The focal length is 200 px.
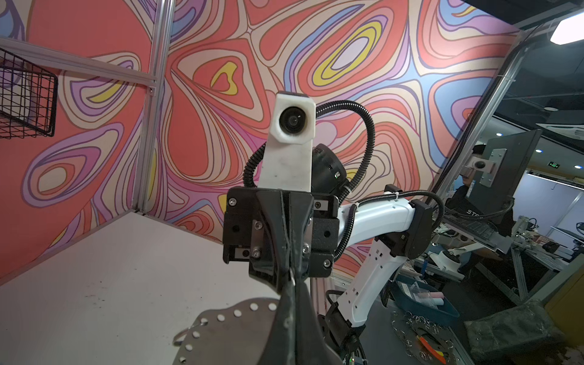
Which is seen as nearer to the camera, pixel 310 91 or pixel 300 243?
pixel 300 243

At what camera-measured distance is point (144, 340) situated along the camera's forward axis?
0.435 metres

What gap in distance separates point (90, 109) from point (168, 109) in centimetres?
21.2

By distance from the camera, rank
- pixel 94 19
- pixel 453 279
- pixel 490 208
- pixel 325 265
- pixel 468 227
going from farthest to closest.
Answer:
1. pixel 453 279
2. pixel 468 227
3. pixel 490 208
4. pixel 94 19
5. pixel 325 265

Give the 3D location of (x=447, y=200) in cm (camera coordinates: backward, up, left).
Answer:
(-71.2, -6.8, -53.7)

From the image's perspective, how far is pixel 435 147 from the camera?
0.682 m

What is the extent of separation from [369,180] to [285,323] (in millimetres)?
710

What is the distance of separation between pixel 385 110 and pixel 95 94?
2.689ft

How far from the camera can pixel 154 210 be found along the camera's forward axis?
82.8cm

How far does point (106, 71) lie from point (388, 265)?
80.3 cm

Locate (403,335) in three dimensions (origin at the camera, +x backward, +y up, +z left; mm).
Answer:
(-674, -482, -365)

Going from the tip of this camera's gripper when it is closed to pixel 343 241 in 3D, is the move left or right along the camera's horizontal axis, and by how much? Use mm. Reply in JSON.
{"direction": "right", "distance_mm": 78}

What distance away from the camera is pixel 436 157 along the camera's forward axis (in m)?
0.692

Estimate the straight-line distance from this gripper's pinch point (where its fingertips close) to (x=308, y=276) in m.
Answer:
0.100

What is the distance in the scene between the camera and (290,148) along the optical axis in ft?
0.590

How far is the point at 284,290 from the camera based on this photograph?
8.7 centimetres

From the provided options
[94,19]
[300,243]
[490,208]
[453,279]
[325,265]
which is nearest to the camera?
[300,243]

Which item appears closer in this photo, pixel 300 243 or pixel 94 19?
pixel 300 243

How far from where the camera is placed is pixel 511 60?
1.917ft

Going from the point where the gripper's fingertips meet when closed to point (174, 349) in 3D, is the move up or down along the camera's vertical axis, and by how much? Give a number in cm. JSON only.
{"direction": "down", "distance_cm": 29.2}

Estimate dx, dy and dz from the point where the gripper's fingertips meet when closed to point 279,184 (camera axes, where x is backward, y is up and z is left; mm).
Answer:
(-96, 46, 13)

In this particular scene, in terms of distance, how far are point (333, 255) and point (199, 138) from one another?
0.684 metres

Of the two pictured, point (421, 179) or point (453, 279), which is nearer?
point (421, 179)

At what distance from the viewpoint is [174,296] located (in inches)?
21.13

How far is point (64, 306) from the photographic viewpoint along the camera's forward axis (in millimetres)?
438

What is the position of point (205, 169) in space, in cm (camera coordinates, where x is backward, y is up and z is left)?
(-75.9, 3.6, 32.7)

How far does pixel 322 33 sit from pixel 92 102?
65.0 centimetres
